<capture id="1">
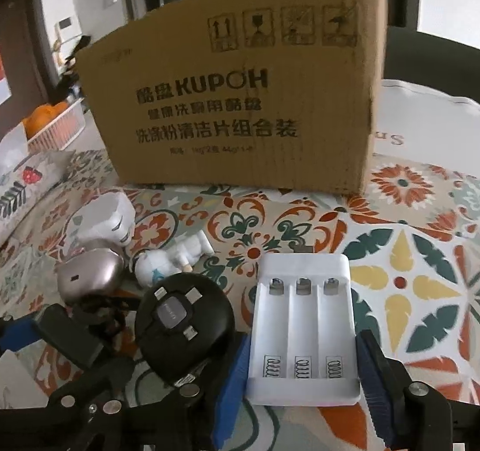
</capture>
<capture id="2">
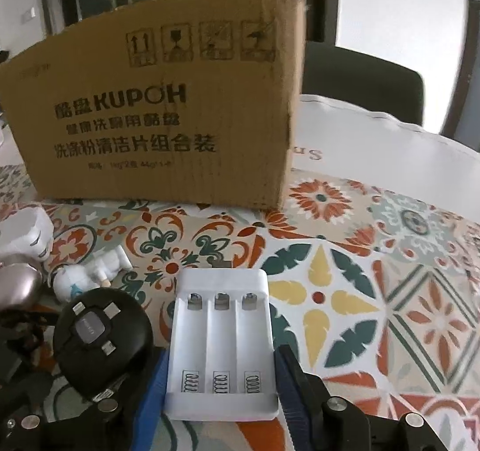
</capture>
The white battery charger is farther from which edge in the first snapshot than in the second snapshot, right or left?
left
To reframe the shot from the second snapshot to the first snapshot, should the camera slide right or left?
left
